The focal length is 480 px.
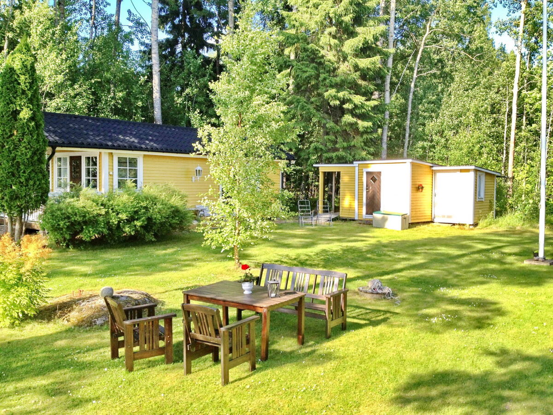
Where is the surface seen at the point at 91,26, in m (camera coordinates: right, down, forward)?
(-11.69, -11.37, 30.03)

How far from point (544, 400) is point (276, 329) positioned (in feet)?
10.3

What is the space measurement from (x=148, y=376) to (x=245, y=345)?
1014 mm

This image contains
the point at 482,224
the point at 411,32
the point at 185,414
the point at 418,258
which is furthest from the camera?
the point at 411,32

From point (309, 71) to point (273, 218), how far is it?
15.4 m

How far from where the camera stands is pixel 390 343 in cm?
576

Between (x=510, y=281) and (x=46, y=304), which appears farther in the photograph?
(x=510, y=281)

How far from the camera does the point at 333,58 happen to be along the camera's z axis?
24109 mm

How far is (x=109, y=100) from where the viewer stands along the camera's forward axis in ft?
80.1

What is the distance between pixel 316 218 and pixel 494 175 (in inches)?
298

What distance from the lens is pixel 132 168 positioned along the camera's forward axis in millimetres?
16547

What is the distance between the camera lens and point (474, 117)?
2473 cm

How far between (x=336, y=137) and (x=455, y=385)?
68.2 feet

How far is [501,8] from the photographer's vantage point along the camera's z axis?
20.3 m

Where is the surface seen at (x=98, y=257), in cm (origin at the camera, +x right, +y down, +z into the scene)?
(-420, 117, 1126)

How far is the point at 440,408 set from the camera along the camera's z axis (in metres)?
4.16

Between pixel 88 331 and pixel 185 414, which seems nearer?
pixel 185 414

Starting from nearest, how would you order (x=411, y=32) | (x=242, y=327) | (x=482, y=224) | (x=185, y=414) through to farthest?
(x=185, y=414) < (x=242, y=327) < (x=482, y=224) < (x=411, y=32)

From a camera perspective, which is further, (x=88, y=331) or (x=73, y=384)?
(x=88, y=331)

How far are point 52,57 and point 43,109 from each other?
8.98 ft

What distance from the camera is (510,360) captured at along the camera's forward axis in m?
5.23

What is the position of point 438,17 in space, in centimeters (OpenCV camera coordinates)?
(1002, -1176, 2947)

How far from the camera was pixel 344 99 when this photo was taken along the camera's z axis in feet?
78.5
